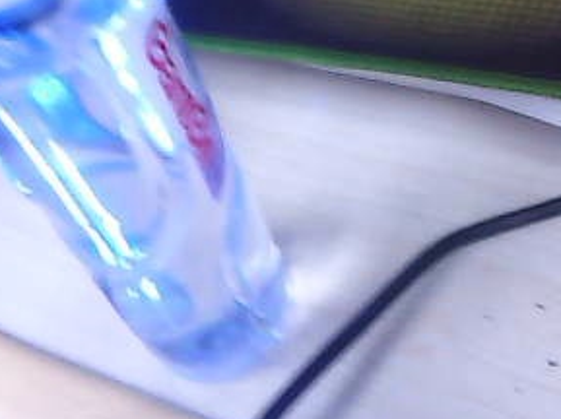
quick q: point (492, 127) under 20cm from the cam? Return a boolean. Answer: False
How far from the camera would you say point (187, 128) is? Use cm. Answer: 21.9cm.
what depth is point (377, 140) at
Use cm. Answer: 34.1cm.
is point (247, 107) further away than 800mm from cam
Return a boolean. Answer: False
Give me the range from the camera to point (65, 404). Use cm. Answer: 30.0cm.
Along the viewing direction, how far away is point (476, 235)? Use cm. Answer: 30.6cm.
